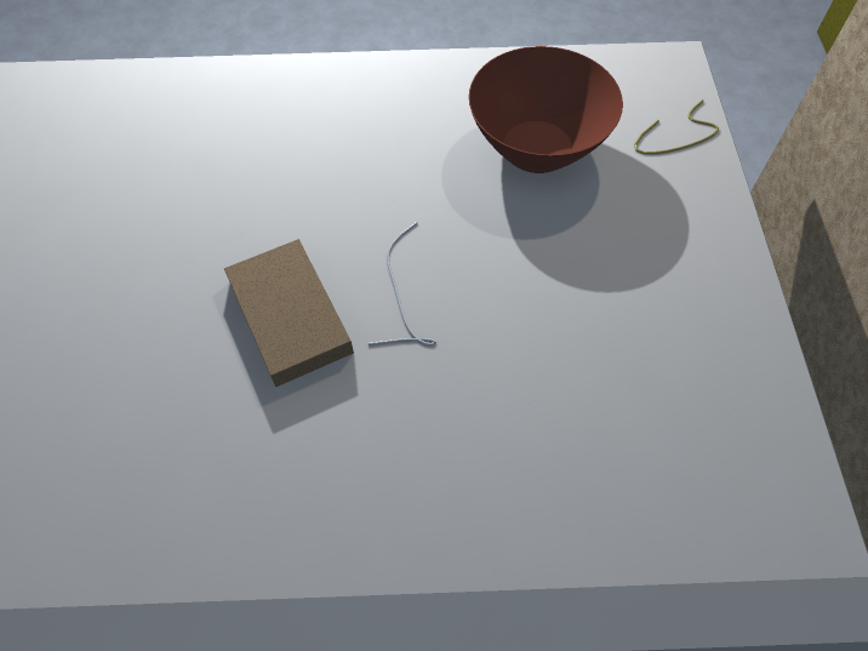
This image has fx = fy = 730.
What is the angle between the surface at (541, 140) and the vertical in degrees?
90
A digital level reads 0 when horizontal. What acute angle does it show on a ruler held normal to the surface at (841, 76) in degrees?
0
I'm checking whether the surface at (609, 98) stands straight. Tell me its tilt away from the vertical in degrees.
24
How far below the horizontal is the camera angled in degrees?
60
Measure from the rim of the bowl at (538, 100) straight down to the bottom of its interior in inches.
4
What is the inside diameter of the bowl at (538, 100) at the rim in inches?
8
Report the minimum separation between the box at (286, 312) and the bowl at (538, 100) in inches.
11
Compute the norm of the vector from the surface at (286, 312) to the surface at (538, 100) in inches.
19
